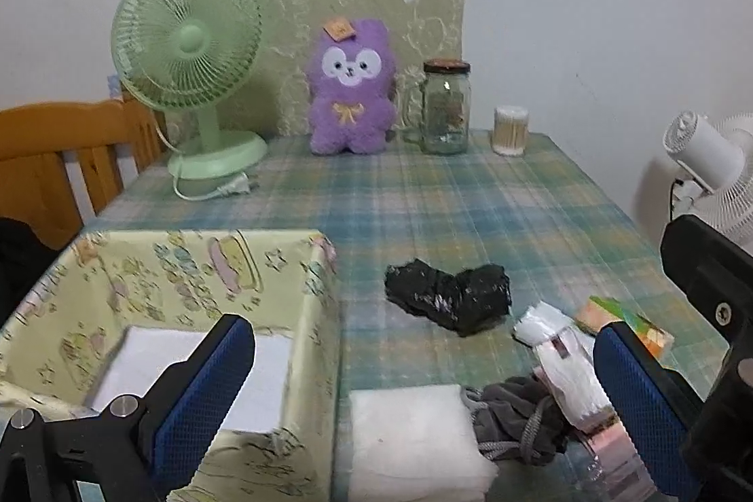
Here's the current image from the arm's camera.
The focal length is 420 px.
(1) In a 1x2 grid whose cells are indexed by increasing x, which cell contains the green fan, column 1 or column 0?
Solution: Column 0.
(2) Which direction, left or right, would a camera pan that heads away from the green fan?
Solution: Right.
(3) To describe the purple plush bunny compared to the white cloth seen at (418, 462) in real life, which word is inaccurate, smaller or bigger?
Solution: Smaller.
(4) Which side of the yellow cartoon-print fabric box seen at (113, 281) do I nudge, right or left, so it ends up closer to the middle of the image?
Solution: Left.
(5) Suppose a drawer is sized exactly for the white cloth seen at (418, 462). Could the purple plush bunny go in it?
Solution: No.
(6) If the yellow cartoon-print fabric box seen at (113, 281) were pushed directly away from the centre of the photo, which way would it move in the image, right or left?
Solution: Left.
